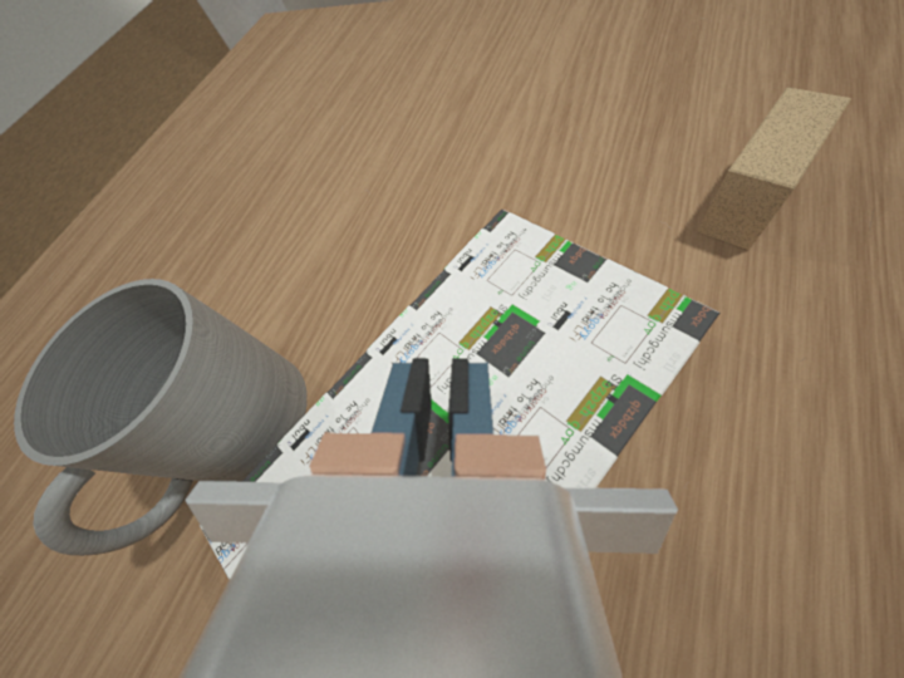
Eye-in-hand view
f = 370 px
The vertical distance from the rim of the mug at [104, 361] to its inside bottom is 81 mm.
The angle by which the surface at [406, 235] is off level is 0°.
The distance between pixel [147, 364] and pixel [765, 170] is 333 mm.
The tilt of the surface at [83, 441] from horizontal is 90°.
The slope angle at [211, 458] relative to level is 89°.
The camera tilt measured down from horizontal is 61°.
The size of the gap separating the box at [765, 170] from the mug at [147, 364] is 252 mm.
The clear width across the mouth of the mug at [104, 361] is 78 mm.
